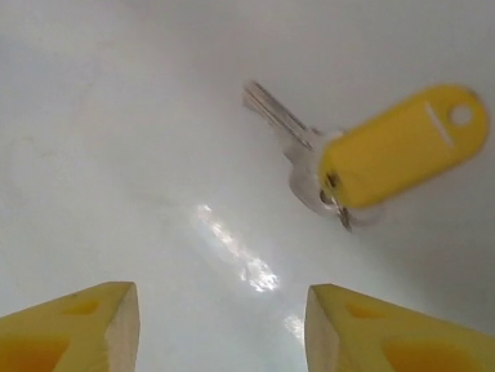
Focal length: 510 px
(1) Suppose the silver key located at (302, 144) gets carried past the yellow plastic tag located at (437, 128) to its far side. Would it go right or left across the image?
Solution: right
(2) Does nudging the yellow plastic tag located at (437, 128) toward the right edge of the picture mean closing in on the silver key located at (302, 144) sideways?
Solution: no
